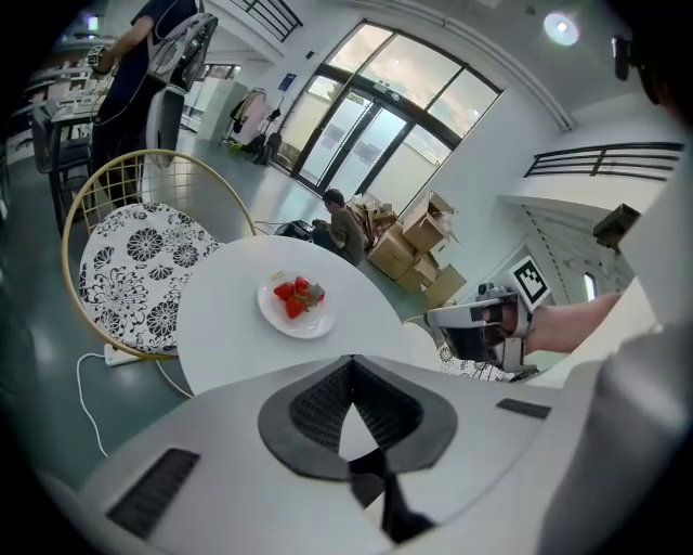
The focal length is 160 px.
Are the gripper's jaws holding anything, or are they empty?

They are empty.

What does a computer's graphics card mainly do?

It processes and produces the images that are shown on the screen.

What depth does the camera see the point at (497,240) at? Measure in feet. Answer in JSON.

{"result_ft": 8.6}

Please tell me the depth of the point at (399,288) as seen from the camera. Measure in feet. Answer in JSON.

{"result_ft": 8.6}

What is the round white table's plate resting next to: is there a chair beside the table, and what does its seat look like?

Yes, a chair with a gold-coloured round frame and a black-and-white floral cushion is next to the table.

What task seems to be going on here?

Someone seems to be using hand-worn gripper devices to handle the strawberries on the table.

Between the point at (225,328) and the plate at (314,325), what's closest to the camera? Answer in JSON.

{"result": "point at (225,328)"}

